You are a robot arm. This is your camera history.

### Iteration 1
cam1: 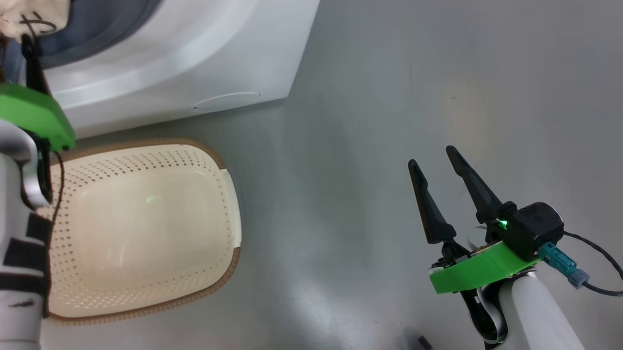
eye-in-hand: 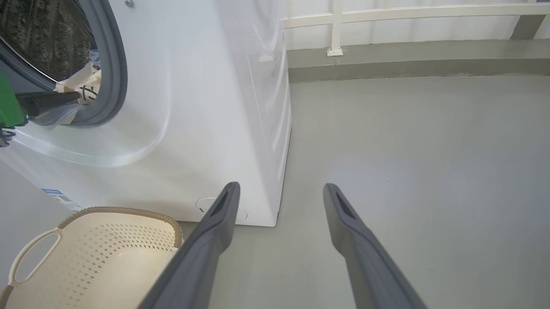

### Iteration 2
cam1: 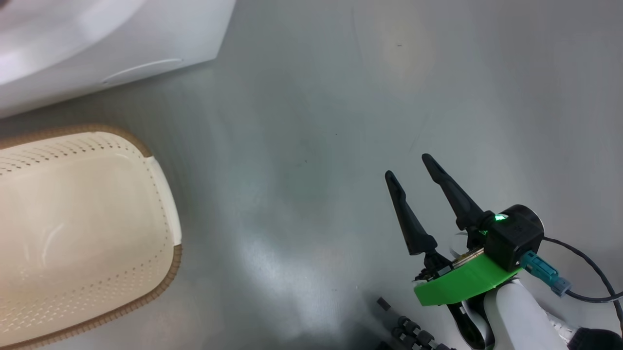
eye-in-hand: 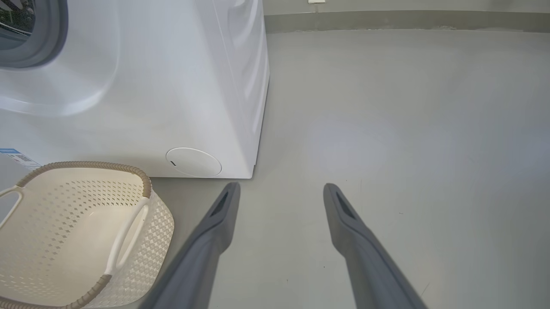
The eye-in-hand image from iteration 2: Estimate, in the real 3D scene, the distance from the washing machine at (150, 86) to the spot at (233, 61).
Approximately 11.5 centimetres.
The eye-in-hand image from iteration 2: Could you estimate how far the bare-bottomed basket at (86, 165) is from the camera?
Looks like 35.5 centimetres.
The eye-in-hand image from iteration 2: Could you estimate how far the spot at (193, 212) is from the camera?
I'd say 42.8 centimetres.
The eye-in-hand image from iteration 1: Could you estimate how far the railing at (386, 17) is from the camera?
Estimated at 81.5 centimetres.
